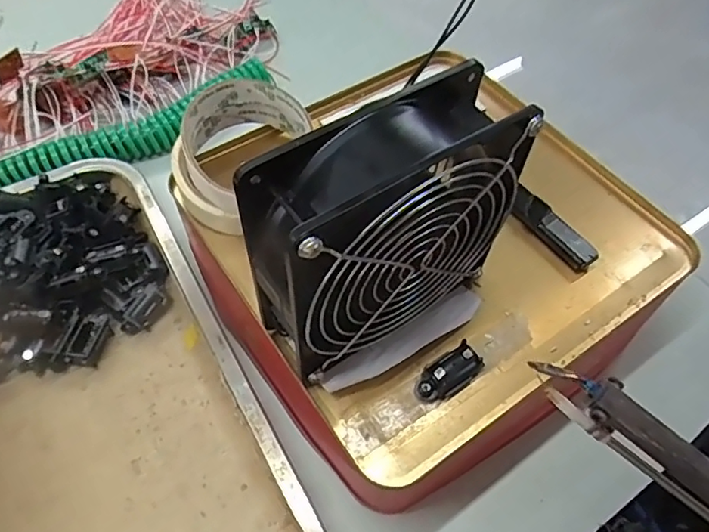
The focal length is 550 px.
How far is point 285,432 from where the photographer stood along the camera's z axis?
32.2 cm

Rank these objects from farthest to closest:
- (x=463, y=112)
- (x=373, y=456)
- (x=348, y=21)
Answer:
(x=348, y=21)
(x=373, y=456)
(x=463, y=112)

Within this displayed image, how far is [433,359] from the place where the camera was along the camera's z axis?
283 millimetres

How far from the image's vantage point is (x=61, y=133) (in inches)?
17.17

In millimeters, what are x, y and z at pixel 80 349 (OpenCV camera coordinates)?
(-166, 51, 335)

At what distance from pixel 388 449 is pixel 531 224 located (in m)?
0.157

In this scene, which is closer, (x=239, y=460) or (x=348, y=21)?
(x=239, y=460)

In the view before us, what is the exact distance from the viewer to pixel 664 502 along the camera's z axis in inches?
35.47

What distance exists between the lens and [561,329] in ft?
0.959

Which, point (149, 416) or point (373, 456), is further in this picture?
point (149, 416)

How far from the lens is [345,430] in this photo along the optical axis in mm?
264

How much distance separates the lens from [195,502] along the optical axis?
301 millimetres

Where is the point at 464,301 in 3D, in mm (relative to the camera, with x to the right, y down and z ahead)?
(60, 19, 302)

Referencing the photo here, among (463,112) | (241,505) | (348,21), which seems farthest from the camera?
(348,21)

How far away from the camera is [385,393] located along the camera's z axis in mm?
274

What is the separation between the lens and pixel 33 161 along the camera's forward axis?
40.6 centimetres

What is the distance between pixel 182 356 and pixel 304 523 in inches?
5.05

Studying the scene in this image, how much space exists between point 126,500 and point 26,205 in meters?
0.214

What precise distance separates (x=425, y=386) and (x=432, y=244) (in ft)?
0.246

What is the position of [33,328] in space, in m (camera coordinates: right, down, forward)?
(-0.193, 0.037, 0.333)

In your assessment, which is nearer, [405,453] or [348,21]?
[405,453]

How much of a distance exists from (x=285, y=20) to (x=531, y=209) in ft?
1.335
